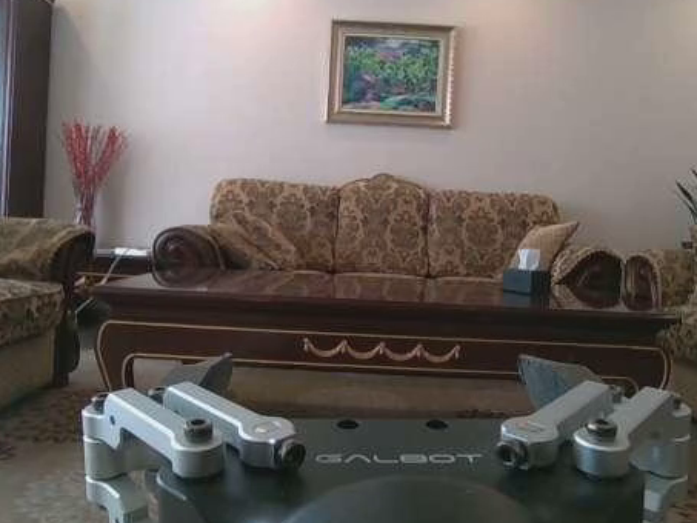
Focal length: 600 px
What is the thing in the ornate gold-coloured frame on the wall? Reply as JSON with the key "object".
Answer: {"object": "painting"}
Can you tell how far pixel (590,342) is from the camera? Report lengths in cm. Number only.
Answer: 175
If I'm looking through this camera, how far away is the table seen at (386,319)? Report lengths in cm. Number only.
Answer: 175
Quick one: depth of pixel (273,63)? Report lengths in cm. Number only.
Answer: 375
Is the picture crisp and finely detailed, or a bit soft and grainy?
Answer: A bit soft and grainy
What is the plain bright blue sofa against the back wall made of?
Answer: It isn't plain blue; it's patterned brown and beige.
